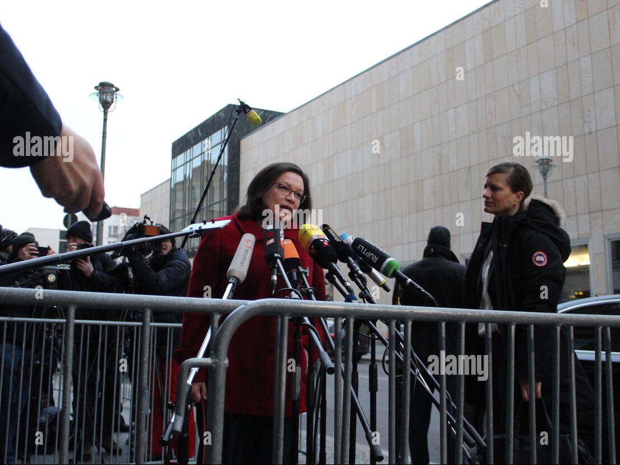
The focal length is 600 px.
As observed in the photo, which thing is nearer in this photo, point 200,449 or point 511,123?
point 200,449

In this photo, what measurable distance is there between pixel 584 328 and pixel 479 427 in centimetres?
76

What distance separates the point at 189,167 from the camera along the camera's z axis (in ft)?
134

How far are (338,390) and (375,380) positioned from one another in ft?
1.23

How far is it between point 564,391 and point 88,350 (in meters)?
2.68

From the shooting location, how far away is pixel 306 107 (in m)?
35.3

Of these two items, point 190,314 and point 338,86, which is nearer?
point 190,314

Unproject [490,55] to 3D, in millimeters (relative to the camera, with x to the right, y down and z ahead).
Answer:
(7337, -7206, 24930)

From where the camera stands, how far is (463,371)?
2.32m

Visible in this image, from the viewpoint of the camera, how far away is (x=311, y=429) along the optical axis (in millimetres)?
2353

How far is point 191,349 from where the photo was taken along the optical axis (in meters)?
2.84

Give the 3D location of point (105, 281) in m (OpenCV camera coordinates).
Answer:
(-1.81, 0.44, 5.30)

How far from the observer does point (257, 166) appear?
127ft

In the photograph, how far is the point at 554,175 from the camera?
72.0 feet

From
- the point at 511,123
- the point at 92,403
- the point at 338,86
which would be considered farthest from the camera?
the point at 338,86

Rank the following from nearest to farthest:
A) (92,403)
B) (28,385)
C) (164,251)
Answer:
1. (28,385)
2. (92,403)
3. (164,251)

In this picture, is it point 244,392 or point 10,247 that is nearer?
point 244,392

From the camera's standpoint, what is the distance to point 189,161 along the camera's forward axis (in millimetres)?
40304

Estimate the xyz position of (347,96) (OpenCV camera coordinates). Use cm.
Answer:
(196, -727, 3240)

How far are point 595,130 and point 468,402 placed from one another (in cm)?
2012

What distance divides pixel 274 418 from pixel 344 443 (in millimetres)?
268

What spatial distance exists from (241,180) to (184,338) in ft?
126

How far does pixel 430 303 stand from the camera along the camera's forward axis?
8.77 ft
